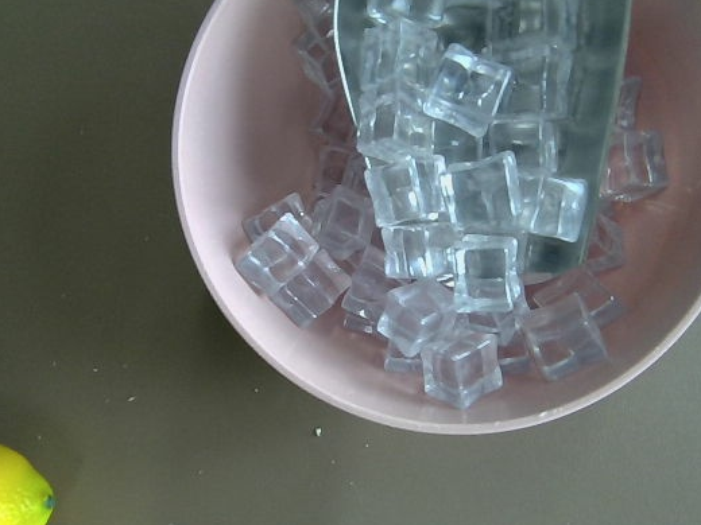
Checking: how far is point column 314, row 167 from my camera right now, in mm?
About 298 mm.
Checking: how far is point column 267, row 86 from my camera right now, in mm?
About 270 mm.
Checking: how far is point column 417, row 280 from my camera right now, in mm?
About 233 mm.
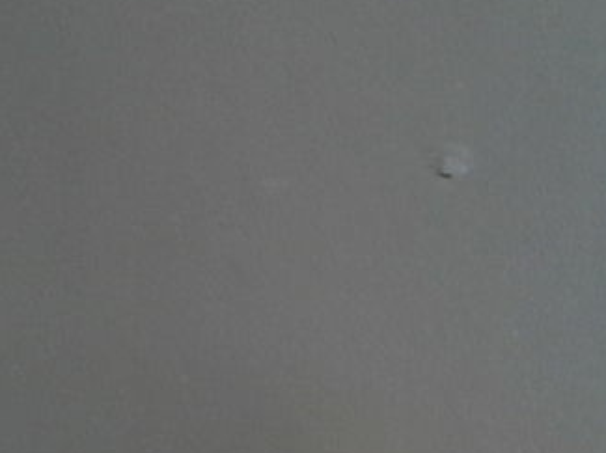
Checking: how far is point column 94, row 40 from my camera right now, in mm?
About 171 mm.
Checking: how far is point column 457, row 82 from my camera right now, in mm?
About 172 mm.
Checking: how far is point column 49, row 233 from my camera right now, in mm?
About 170 mm.
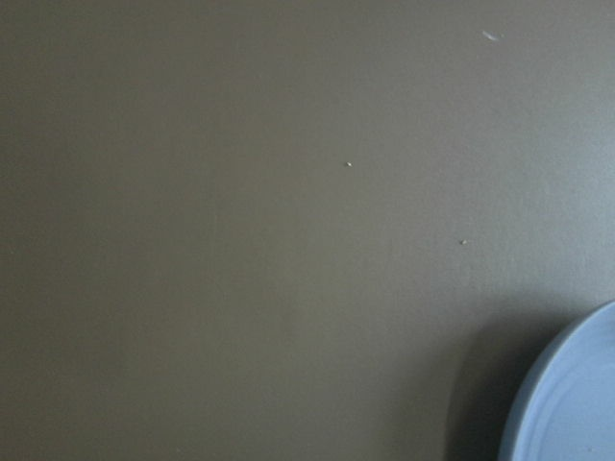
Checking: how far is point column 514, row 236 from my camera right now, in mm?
About 265 mm.
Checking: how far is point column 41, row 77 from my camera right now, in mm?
About 196 mm.
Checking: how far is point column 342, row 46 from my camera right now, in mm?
About 242 mm.
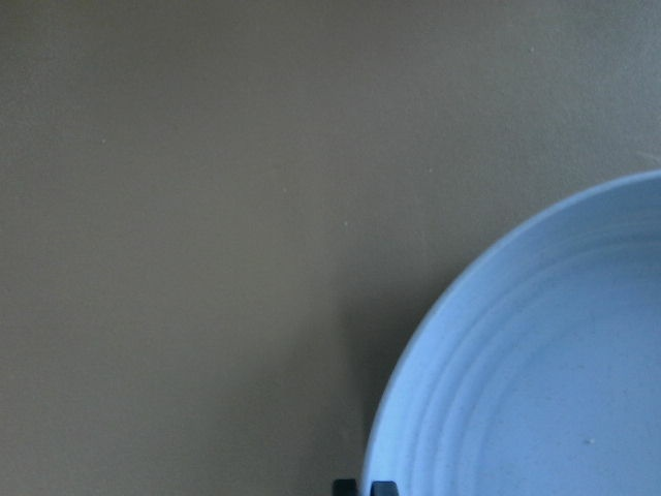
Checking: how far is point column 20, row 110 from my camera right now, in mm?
About 172 mm.
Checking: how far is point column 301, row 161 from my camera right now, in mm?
About 176 mm.
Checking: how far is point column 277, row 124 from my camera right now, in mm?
About 176 mm.
